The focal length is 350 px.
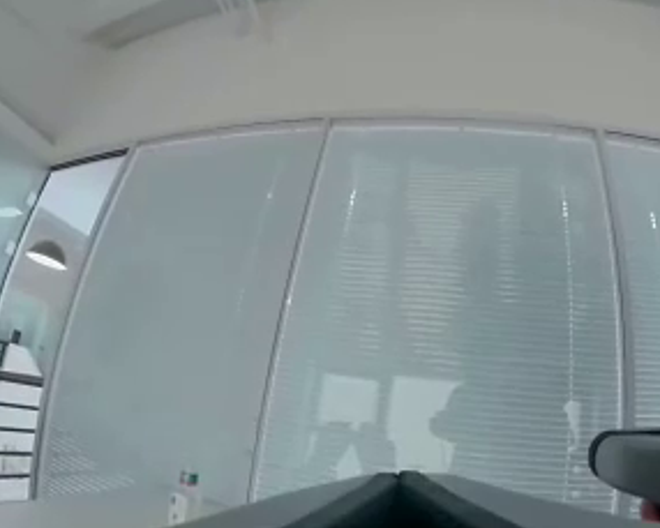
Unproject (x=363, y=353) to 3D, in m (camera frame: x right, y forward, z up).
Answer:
(0.101, 1.065, -0.283)

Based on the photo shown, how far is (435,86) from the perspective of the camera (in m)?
1.451

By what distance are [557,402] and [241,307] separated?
1112 mm

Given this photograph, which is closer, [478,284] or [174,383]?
[478,284]

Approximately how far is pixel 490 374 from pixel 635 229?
78.1 centimetres

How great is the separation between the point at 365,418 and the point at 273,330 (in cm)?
43.7

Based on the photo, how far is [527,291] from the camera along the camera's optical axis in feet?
3.254

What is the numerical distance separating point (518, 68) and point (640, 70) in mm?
644

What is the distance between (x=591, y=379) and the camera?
0.818m

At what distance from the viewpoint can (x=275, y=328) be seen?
1.193 meters

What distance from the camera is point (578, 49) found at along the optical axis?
1343 mm

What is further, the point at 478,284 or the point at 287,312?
the point at 287,312

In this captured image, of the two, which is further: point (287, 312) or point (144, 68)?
point (144, 68)

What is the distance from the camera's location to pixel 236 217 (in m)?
1.465

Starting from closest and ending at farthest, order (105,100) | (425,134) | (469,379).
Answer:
(469,379), (425,134), (105,100)

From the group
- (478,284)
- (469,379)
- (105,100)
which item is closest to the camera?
(469,379)

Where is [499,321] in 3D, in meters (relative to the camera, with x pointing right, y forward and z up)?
(0.523, 0.979, -0.172)

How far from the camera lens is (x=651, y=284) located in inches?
34.25

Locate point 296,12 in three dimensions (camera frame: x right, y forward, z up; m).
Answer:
(-0.263, 2.056, 1.600)

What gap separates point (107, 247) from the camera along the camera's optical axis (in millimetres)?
1670

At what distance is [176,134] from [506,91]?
163.8 cm

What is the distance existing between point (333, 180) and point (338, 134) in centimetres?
25.4

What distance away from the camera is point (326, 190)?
4.540ft
